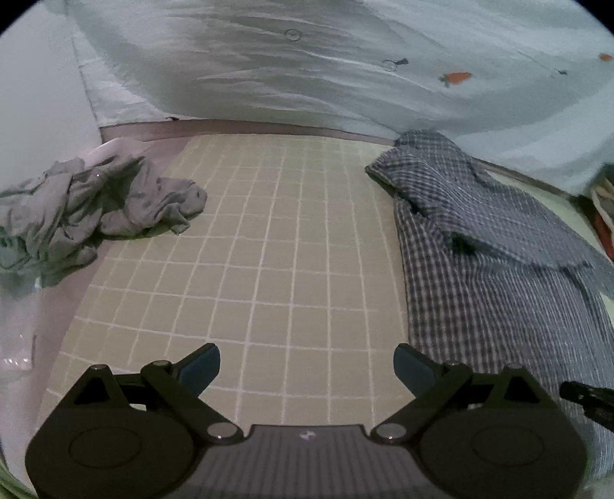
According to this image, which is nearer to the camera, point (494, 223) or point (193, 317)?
point (193, 317)

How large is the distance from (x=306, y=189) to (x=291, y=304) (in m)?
0.219

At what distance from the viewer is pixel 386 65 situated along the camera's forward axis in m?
0.426

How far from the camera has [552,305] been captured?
31.7 cm

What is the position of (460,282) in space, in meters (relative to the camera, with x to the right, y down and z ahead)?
(0.173, 0.011, 0.296)

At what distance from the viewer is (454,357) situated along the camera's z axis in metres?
0.249

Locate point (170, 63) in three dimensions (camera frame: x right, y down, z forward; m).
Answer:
(-0.286, -0.431, 0.414)

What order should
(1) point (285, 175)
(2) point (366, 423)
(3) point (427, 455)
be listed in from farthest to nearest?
(1) point (285, 175) → (2) point (366, 423) → (3) point (427, 455)

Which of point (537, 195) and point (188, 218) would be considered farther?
point (537, 195)

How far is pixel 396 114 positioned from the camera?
1.714ft

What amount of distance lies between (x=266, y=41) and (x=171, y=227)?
38.8 centimetres

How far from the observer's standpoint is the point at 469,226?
36.5cm

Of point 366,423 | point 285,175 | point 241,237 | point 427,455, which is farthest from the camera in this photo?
point 285,175

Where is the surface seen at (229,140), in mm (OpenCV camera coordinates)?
(-173, -282, 544)

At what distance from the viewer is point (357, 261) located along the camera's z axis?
0.340m

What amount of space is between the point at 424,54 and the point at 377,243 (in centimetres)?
40.2

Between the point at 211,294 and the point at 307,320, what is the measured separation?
105 millimetres

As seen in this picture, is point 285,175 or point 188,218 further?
point 285,175

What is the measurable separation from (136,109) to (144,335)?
1.816 ft

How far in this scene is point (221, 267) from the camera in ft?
1.035

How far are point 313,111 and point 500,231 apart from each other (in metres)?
0.432

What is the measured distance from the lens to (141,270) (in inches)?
11.85

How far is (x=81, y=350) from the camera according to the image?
0.729 feet
